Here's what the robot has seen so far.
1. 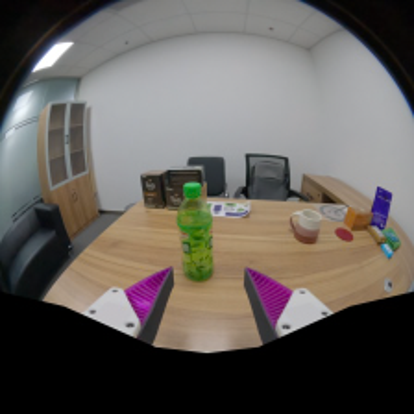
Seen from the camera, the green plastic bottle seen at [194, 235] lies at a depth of 0.269 m.
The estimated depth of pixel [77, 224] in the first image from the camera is 1.690 m.
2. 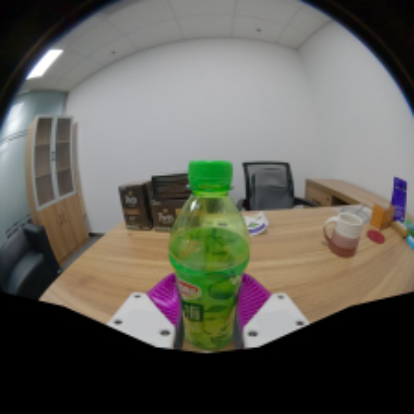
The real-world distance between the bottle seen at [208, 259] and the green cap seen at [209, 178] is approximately 0.043 m.
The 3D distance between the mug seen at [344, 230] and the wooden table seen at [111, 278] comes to 0.494 m.
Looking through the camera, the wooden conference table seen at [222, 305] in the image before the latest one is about 0.258 m away.
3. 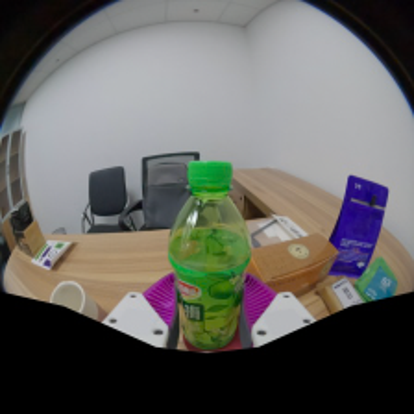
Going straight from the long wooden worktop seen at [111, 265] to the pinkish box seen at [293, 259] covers 0.341 m.
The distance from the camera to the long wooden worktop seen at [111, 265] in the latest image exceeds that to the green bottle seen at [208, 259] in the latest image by 0.203 m.
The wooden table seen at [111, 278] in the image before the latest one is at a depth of 0.261 m.
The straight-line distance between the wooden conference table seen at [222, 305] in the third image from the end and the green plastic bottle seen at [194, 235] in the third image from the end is 0.145 m.
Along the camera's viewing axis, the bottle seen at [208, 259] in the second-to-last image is 0.082 m out.
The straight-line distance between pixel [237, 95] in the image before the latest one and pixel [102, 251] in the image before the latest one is 1.715 m.
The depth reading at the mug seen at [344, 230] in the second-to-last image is 0.242 m.
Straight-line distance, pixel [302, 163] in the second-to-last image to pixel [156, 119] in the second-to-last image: 1.644 m.
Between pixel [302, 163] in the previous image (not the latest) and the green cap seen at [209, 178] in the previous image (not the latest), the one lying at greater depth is pixel [302, 163] in the previous image (not the latest).
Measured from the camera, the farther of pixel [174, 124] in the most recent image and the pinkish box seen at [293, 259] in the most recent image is pixel [174, 124] in the most recent image.
